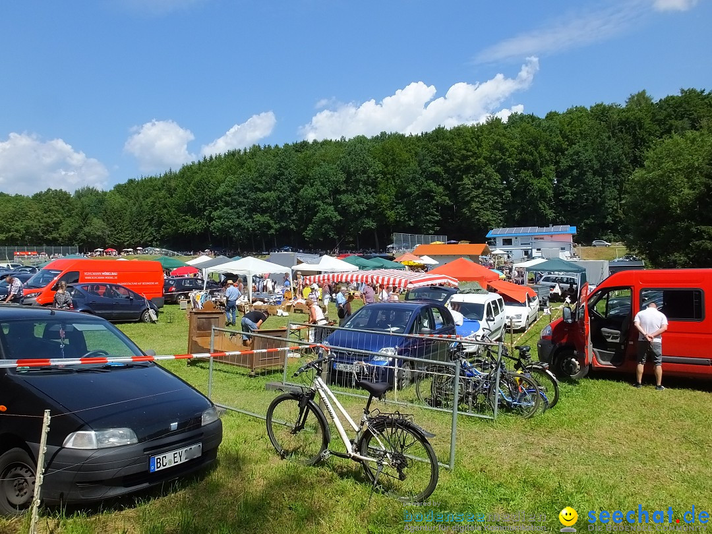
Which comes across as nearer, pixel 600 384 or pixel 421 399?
pixel 421 399

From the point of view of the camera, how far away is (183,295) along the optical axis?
1070 inches

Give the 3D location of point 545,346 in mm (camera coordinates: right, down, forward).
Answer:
(3922, 1644, 9984)

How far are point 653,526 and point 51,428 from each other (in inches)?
193

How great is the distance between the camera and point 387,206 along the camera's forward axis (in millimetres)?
78625

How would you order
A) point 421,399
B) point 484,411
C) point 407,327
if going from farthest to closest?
point 407,327
point 484,411
point 421,399

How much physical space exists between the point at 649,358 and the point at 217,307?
17416mm

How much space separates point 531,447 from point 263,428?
335cm

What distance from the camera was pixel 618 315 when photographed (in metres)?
10.6

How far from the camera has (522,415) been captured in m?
7.05

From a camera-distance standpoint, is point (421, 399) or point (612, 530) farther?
point (421, 399)

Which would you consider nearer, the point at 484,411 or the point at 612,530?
the point at 612,530

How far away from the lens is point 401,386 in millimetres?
5746

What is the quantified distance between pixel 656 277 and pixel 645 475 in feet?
17.5

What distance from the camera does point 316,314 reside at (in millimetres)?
14008

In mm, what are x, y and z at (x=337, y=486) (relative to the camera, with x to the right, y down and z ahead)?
(-172, 2080, 4578)

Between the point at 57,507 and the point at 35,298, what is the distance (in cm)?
1763

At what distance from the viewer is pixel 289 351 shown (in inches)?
306

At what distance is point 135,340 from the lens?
14195 mm

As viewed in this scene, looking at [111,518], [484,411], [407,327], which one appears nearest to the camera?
[111,518]

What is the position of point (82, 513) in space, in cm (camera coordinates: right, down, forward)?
(-218, 197, 385)

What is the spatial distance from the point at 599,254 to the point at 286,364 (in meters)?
61.6

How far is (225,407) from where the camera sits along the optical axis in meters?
7.03
